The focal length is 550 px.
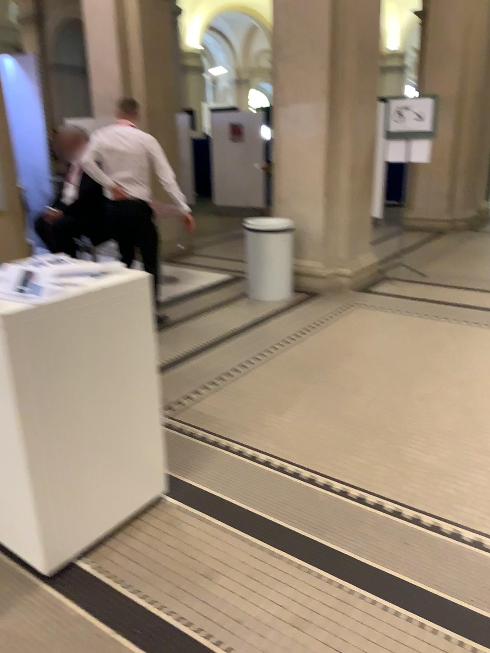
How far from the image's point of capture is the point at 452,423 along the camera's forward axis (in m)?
2.91

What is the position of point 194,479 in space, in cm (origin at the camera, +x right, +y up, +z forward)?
(-24, -71, 248)

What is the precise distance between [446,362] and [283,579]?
226 centimetres

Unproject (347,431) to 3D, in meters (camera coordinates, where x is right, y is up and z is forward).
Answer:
(0.53, -0.56, 2.85)

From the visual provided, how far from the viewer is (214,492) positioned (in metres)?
2.38

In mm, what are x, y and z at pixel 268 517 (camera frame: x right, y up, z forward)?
(89, -782, 2207)

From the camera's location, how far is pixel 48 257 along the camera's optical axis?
83.0 inches

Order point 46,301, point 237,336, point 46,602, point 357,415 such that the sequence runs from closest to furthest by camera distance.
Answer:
point 46,301 < point 46,602 < point 357,415 < point 237,336

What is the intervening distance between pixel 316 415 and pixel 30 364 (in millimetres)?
1720

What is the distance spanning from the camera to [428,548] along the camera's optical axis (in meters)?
2.04

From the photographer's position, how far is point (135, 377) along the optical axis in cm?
211

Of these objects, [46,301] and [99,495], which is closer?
[46,301]

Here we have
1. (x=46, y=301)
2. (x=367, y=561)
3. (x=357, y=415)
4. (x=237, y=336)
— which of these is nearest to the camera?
(x=46, y=301)

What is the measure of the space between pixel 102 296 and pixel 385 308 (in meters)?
3.45

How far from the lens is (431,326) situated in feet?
14.4

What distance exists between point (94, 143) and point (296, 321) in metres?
2.10

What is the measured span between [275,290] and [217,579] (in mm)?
3233

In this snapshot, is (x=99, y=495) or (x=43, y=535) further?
(x=99, y=495)

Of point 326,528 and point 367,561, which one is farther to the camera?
point 326,528

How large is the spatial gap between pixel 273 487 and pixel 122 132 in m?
2.96

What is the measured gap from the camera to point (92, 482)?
2.02m

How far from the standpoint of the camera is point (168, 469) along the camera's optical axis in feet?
8.44

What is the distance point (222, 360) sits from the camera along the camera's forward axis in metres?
3.80
